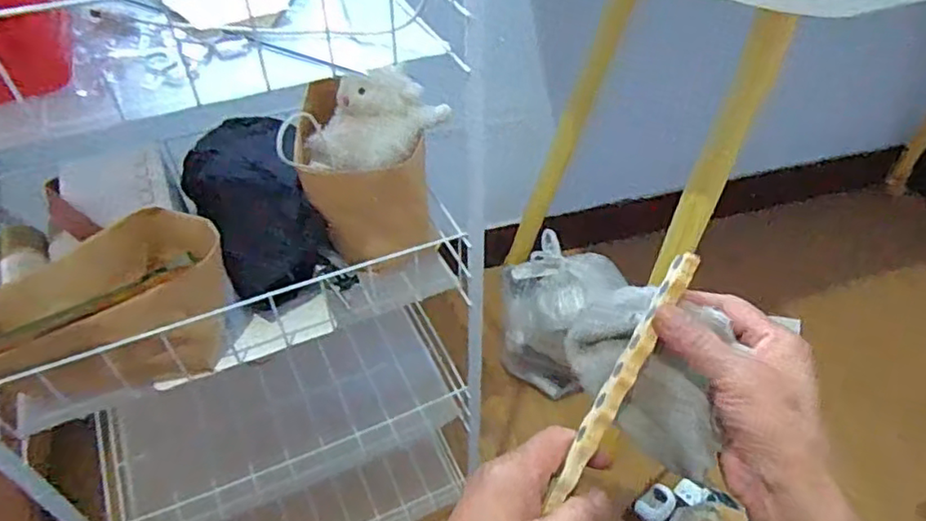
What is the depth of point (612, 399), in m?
0.354
